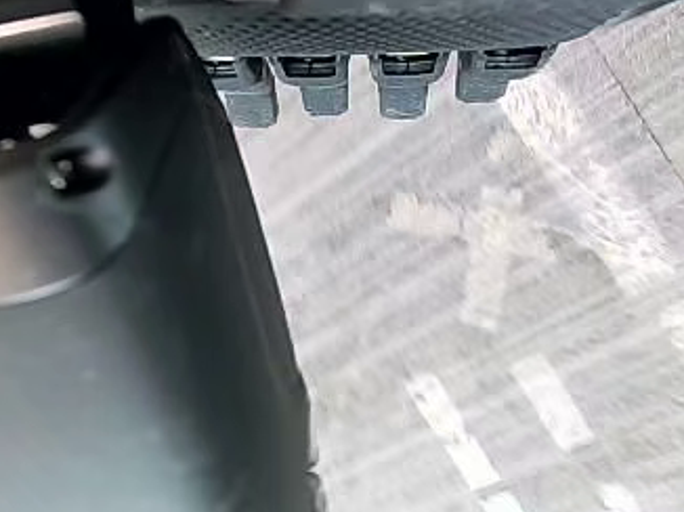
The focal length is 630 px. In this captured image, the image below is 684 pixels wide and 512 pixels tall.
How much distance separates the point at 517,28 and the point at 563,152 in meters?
0.55

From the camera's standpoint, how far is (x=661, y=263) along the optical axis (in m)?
0.60

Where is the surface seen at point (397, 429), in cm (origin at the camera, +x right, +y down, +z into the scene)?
(6.5, 20.4, 75.5)

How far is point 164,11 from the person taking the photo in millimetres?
73

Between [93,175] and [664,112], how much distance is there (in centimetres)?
60.7

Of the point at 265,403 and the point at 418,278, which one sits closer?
the point at 265,403

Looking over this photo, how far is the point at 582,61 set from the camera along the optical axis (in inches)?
22.29

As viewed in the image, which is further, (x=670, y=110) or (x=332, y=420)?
(x=332, y=420)

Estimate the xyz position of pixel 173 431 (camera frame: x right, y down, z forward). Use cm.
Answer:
(-1.5, 1.5, 5.6)

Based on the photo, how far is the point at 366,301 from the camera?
28.13 inches

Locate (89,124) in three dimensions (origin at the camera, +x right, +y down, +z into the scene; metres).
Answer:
(-0.019, -0.010, 0.047)

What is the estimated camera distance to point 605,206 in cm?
60.0

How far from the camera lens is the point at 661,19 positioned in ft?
1.76

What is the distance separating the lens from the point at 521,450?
2.336 ft

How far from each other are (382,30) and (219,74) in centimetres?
4.0

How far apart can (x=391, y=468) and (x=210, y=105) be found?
766 millimetres

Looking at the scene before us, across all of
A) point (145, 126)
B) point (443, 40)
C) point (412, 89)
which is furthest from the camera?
point (412, 89)

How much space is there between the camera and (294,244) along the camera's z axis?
72.0 centimetres

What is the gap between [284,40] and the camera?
3.47 inches

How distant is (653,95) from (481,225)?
0.639 feet

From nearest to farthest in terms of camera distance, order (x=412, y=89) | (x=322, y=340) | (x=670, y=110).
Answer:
1. (x=412, y=89)
2. (x=670, y=110)
3. (x=322, y=340)

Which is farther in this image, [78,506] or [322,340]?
[322,340]

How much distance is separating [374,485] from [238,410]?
0.78m
